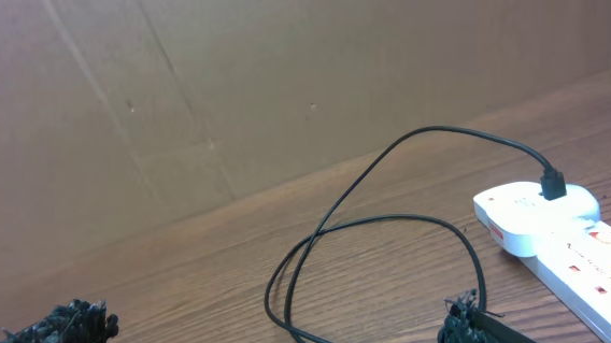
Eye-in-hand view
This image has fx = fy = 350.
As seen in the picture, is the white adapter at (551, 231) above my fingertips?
Yes.
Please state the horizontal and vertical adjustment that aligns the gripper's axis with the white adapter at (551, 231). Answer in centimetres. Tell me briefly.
Move the gripper 20.3 centimeters right and 6.2 centimeters down.
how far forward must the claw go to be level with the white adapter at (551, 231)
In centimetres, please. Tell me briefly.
15.1 centimeters or so.
